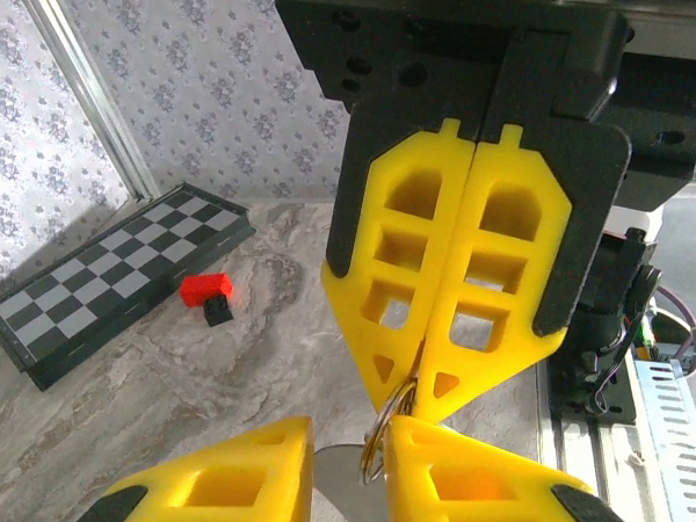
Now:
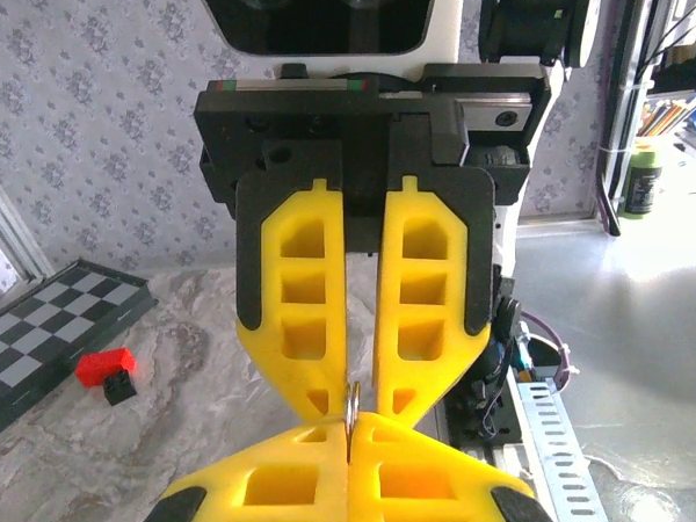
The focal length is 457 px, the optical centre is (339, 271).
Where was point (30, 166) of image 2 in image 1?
[144, 87]
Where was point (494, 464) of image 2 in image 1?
[598, 445]
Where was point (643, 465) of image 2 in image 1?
out of view
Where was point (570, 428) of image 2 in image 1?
[695, 418]
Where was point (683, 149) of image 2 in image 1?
out of view
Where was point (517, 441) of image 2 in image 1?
[629, 422]
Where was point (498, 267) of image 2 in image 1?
[642, 232]
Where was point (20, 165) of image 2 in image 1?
[134, 86]
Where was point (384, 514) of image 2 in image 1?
on the gripper
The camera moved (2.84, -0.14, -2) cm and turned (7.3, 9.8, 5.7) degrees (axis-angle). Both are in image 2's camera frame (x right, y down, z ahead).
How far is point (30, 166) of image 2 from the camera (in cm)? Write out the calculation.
Match in image 1: (144, 87)
Lens distortion: small
Corrected for the turn = (144, 87) rotated by (-7.3, -9.8, -5.7) degrees = (38, 163)
Shift in x = 38 - 30 = 8 px, too small to triangulate
Estimated depth: about 76.4 cm
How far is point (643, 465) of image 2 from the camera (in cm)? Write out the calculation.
Match in image 1: out of view, so can't triangulate
Estimated depth: about 40.4 cm
